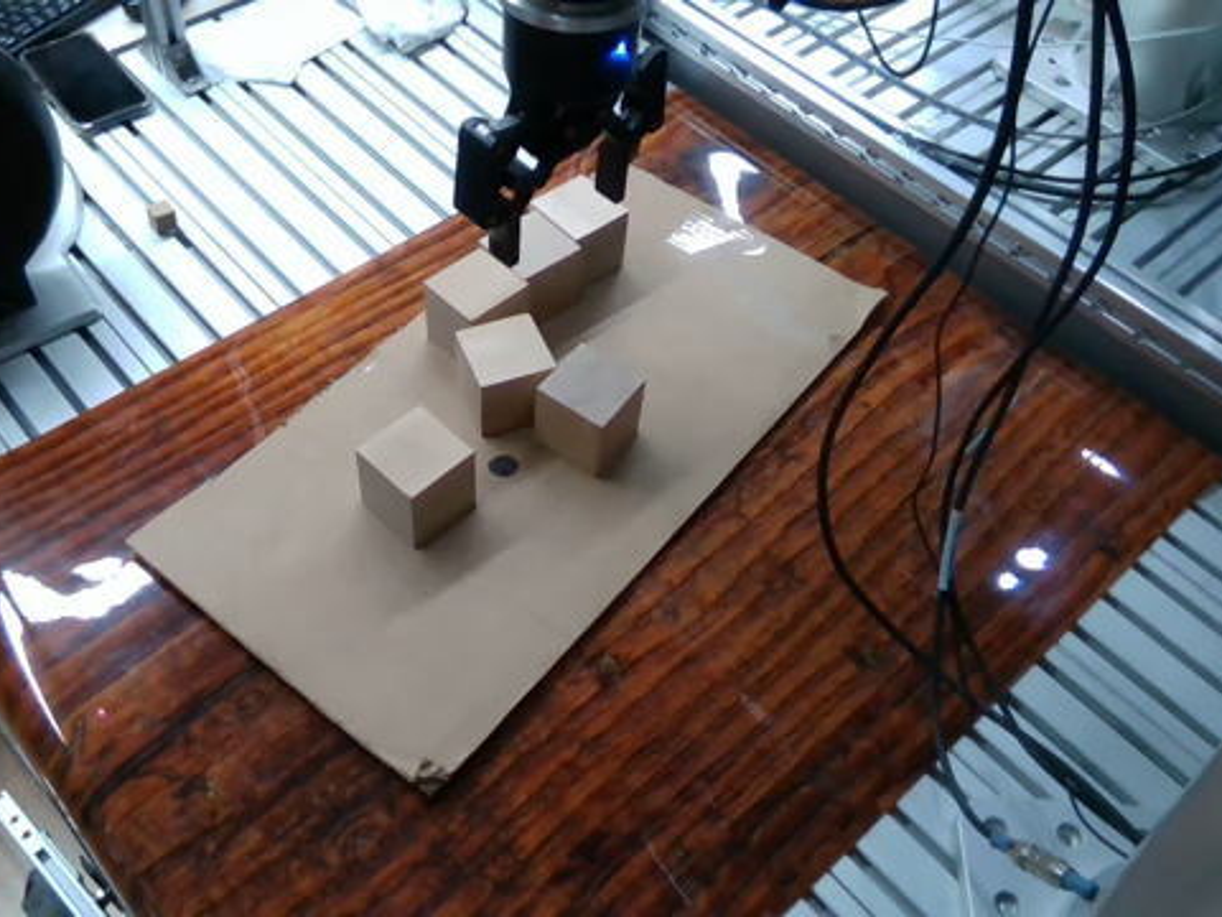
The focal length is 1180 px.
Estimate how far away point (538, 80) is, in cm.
62.7
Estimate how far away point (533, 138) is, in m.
0.659
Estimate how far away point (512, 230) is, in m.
0.699
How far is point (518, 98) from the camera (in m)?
0.645
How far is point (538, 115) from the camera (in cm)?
64.8
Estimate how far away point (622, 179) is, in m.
0.744
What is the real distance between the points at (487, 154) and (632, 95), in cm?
13.7
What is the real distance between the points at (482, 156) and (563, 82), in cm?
5.9
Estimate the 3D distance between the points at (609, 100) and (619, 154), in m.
0.054
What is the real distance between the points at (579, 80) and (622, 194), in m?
0.141
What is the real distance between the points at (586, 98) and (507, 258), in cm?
12.0
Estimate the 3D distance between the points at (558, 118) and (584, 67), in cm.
4.9
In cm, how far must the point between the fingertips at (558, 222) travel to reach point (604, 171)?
4.6
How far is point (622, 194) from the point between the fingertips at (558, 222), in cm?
4.7
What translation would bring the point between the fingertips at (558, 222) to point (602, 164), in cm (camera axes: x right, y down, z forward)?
2.8, -3.9, 0.7
